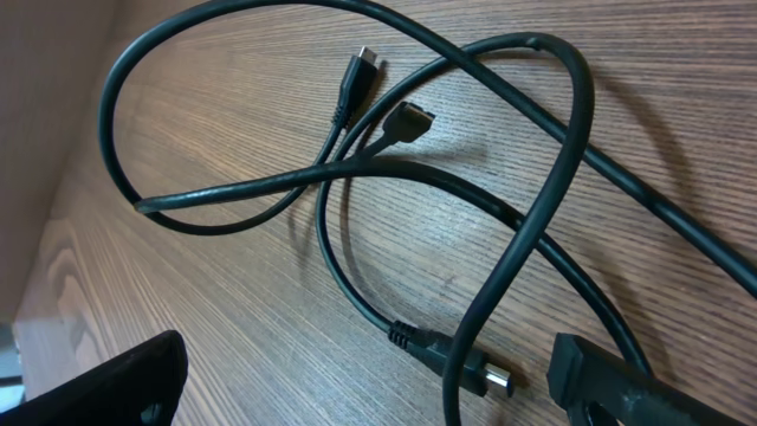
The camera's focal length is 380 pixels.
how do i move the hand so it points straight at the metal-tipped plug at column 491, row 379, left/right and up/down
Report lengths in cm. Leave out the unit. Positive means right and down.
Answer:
4.2, 4.2
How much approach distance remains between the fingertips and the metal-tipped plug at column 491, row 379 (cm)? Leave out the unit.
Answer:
3.0
